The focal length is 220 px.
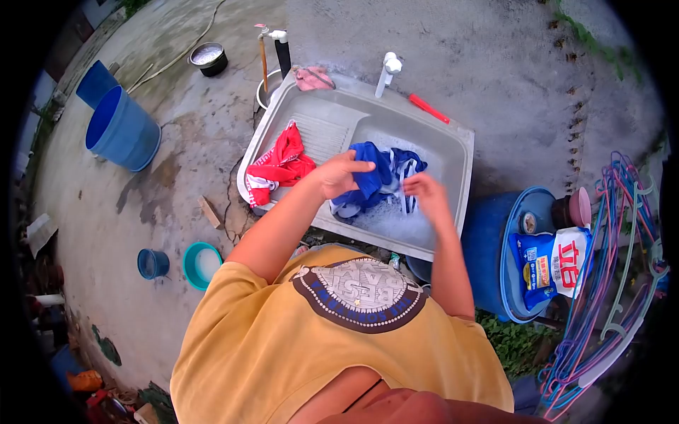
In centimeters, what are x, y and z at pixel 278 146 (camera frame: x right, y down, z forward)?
(-21.2, -20.4, 67.8)

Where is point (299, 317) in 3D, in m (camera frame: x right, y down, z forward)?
(-0.048, 0.122, 0.217)

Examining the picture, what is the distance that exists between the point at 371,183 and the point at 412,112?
1.473 feet

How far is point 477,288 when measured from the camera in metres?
0.737

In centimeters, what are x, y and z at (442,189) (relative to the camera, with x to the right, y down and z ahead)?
(20.6, -3.8, 41.6)

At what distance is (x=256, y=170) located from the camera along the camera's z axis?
1.951 feet

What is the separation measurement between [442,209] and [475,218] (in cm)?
48.7

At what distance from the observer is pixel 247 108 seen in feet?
5.007

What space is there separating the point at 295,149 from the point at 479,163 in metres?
0.858

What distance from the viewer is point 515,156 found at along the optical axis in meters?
0.759

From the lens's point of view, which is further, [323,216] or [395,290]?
[323,216]

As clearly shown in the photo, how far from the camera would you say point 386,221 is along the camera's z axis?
822mm

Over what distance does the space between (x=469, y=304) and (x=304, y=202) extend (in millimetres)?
401

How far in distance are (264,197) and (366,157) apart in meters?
0.322

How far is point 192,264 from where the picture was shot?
1237 mm

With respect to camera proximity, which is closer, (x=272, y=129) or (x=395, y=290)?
(x=395, y=290)

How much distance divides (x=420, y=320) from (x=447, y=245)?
0.705ft

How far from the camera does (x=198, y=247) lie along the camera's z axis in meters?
1.263

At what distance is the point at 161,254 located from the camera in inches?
47.51

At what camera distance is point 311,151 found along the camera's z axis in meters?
0.728
